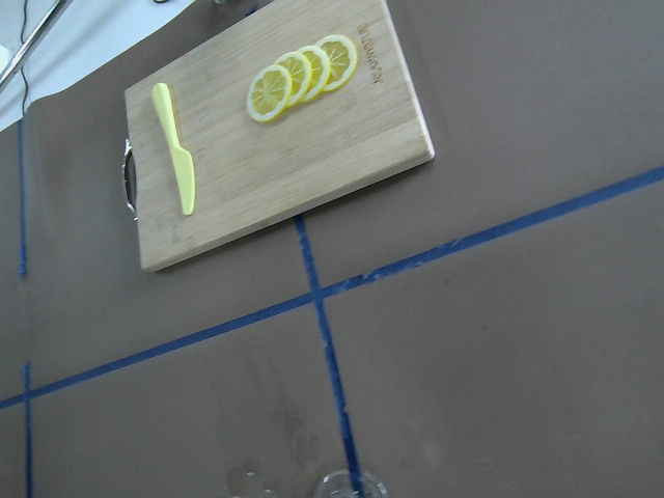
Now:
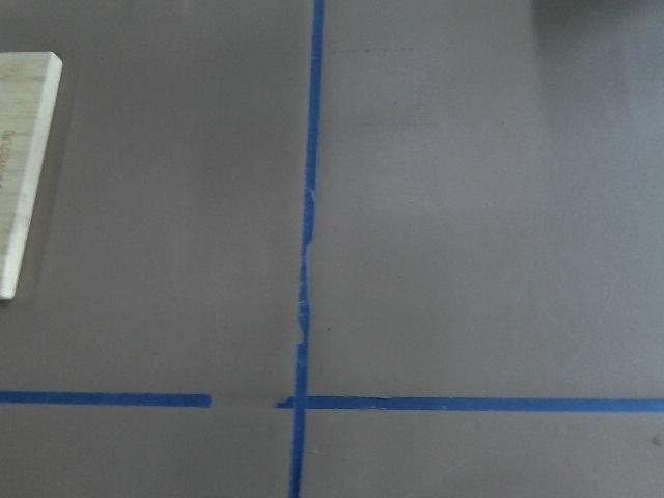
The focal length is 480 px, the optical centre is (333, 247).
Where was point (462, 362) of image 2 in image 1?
out of view
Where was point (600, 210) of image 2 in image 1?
out of view
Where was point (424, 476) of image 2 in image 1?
out of view
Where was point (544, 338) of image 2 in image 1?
out of view
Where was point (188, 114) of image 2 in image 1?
out of view
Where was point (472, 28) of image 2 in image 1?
out of view
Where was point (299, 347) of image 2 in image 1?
out of view
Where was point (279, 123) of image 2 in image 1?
out of view
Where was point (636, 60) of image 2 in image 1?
out of view
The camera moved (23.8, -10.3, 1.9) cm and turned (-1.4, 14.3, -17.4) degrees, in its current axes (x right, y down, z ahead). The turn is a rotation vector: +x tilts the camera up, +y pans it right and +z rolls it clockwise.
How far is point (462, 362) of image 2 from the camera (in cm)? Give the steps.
In image 1: out of view, so can't triangulate
Depth ~ 38.3 cm
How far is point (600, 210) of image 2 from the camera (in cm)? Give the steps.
In image 1: out of view, so can't triangulate
Depth ~ 41.0 cm
